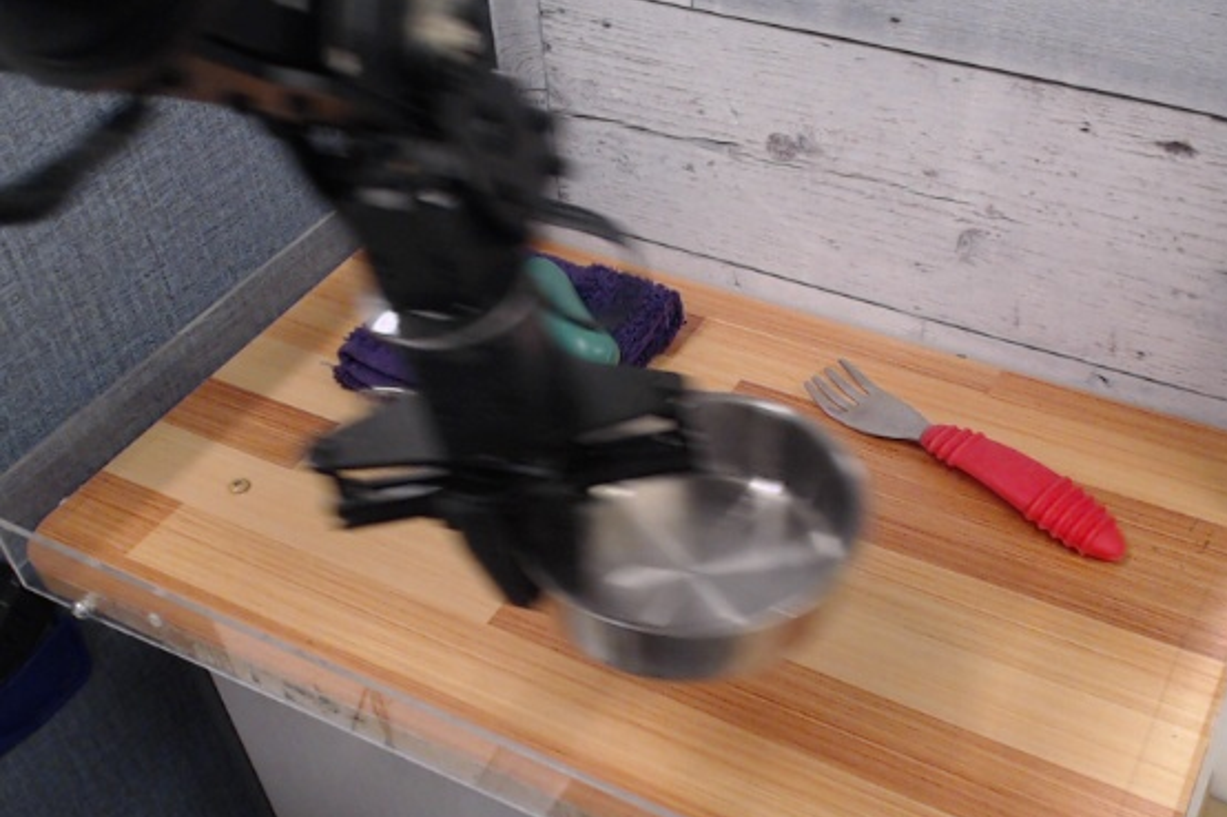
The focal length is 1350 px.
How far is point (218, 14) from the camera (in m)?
0.210
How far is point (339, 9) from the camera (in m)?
0.233
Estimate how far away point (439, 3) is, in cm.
26.4
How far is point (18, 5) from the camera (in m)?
0.187
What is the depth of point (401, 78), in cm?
25.4
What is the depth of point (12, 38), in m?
0.187
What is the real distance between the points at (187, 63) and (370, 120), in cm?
5.0
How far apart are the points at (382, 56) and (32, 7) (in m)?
0.070
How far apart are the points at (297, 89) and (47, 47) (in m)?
0.049
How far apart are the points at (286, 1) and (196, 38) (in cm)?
2.8
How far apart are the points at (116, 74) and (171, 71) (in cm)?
3.0
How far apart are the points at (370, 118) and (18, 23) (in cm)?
8.0
